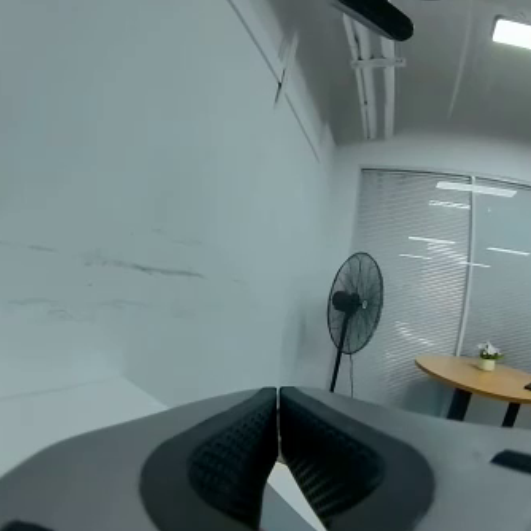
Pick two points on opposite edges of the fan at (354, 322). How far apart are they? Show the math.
Real span ≈ 40.0 cm
Edges: (328, 318), (375, 326)
Span in the image = √((375 - 328)² + (326 - 318)²) = 48 px
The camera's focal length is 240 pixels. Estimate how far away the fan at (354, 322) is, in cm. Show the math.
Distance = focal length · real span / span in the image = 240 · 40.0 / 48 = 200.0 cm
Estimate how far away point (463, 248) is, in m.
1.912
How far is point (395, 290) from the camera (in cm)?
214.1
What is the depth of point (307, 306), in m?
2.169
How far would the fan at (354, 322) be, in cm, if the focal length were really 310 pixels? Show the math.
Distance = focal length · real span / span in the image = 310 · 40.0 / 48 = 258.3 cm
